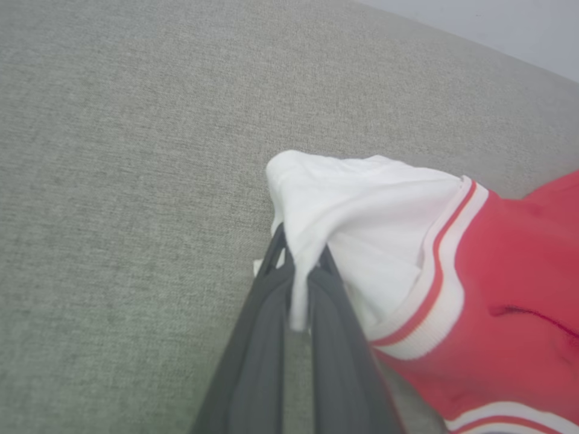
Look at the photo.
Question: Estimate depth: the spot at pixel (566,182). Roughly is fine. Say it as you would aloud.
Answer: two hundred eleven millimetres

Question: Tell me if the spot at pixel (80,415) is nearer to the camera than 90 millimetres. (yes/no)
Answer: no

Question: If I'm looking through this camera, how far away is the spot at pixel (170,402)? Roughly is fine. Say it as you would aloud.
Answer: one hundred nineteen millimetres

